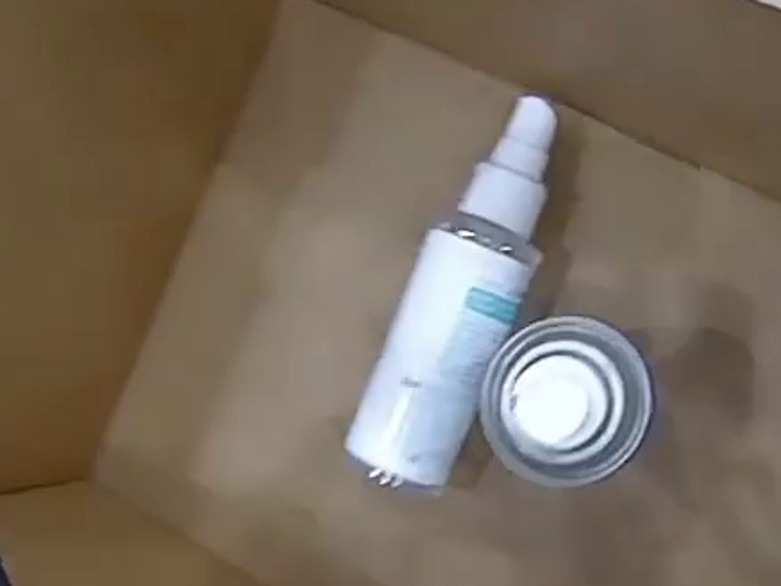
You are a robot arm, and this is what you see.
**What's the straight distance from the slim white spray bottle at column 456, row 308 over to the blue aerosol can at column 567, row 395 (centimetres)?**
4.8

**Looking at the slim white spray bottle, how wide is it (centimetres)?**
4.0

**Does the blue aerosol can measure less than 13 centimetres from side to side?**
Yes

**Sanity check: how long is the slim white spray bottle really (centimetres)?**
14.5

**Compute the depth of the slim white spray bottle in camera coordinates. In centimetres, please.**
29.2

